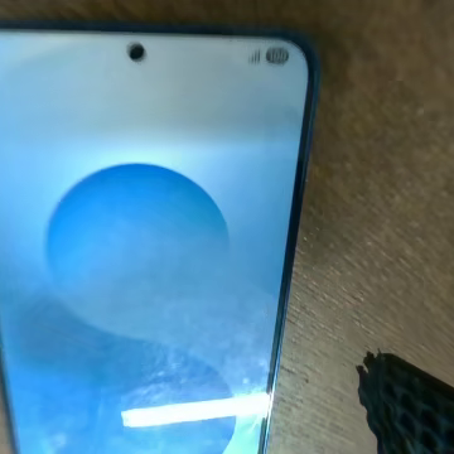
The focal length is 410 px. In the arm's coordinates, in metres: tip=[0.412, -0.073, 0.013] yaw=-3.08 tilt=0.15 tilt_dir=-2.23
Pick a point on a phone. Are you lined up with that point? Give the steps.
Phone: pixel (138, 227)
Going straight down, the gripper lands at: (171, 321)
Error right in the image ≈ -0.009 m
Error up in the image ≈ 0.029 m
Image right, in the arm's axes = (cos(yaw), sin(yaw)) = (cos(-3.08), sin(-3.08)) = (-0.998, -0.062)
Image up, in the arm's axes = (-sin(yaw), cos(yaw)) = (0.062, -0.998)
Move = error right × image right + error up × image up = -0.009 × (-0.998, -0.062) + 0.029 × (0.062, -0.998) = (0.011, -0.028) m
New position = tip + move = (0.412, -0.073) + (0.011, -0.028) = (0.423, -0.101) m
Length of the move = √(0.011² + (-0.028)²) = 0.030 m
Lined up (within 0.02 m)? 0.030 ≥ 0.02, so no
